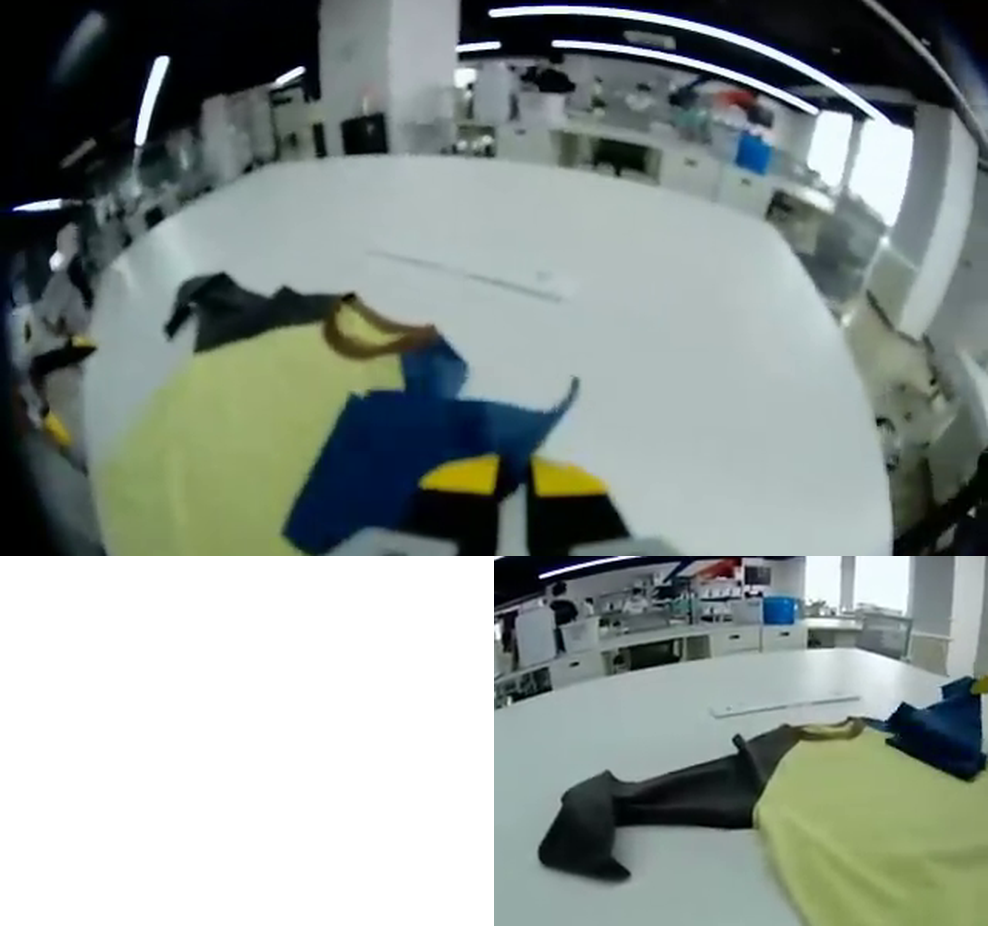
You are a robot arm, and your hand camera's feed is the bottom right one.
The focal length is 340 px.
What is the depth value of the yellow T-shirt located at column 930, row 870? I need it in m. Around 0.219 m
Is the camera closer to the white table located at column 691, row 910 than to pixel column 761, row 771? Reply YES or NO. YES
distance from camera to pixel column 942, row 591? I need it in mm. Around 3597 mm
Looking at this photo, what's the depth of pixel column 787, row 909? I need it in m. Around 0.207 m
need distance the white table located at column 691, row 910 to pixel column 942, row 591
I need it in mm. Around 4832 mm
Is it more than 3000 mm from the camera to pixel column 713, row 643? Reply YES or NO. NO
